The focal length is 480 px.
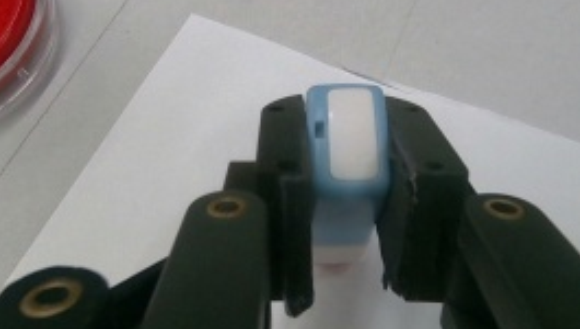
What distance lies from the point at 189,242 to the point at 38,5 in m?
0.119

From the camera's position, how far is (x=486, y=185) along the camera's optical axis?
0.431 feet

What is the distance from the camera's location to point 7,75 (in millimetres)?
143

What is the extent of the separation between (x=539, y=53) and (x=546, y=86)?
12mm

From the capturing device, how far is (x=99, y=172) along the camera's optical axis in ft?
0.453

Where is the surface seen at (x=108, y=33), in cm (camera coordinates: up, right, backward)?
(4.2, -5.9, -15.9)

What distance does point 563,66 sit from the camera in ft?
0.485

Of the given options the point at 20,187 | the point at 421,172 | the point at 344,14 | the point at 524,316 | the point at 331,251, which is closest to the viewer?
the point at 524,316

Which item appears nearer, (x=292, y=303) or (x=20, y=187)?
(x=292, y=303)

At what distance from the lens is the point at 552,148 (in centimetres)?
13.6

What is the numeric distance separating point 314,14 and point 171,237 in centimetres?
8.6

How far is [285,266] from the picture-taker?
0.287ft

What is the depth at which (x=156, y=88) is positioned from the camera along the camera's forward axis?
149mm

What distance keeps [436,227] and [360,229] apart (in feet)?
0.075

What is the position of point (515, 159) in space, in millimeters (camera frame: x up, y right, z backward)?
(2, 65, -135)

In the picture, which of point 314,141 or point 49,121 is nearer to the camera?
point 314,141

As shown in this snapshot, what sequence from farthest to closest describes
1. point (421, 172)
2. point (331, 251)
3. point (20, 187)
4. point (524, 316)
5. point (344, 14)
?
point (344, 14)
point (20, 187)
point (331, 251)
point (421, 172)
point (524, 316)

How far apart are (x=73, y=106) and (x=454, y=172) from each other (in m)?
0.117

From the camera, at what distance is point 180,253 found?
6.9 cm

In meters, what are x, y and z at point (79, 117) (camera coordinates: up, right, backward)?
(0.014, -0.063, -0.146)

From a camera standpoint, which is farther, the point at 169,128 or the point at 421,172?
the point at 169,128

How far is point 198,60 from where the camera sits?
0.154 metres
